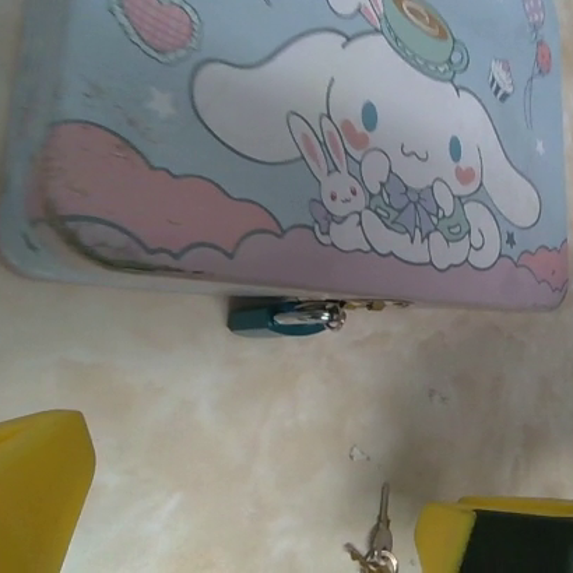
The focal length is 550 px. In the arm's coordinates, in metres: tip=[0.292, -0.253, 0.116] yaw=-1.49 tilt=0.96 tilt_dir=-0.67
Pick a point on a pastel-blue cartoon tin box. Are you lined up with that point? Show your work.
Pastel-blue cartoon tin box: at (288, 98)
Going straight down, the gripper lands at: (131, 399)
Offset right in the image ≈ 0.001 m
Offset up in the image ≈ 0.071 m
Image right, in the arm's axes = (cos(yaw), sin(yaw)) = (cos(-1.49), sin(-1.49)) = (0.081, -0.997)
Image up, in the arm's axes = (-sin(yaw), cos(yaw)) = (0.997, 0.081)
Move = offset right · image right + offset up · image up = 0.001 · (0.081, -0.997) + 0.071 · (0.997, 0.081) = (0.071, 0.005) m
Target = tip + move = (0.292, -0.253) + (0.071, 0.005) = (0.363, -0.248) m
Distance to move = √(0.071² + 0.005²) = 0.071 m
Lined up (within 0.02 m)? 0.071 ≥ 0.02, so no
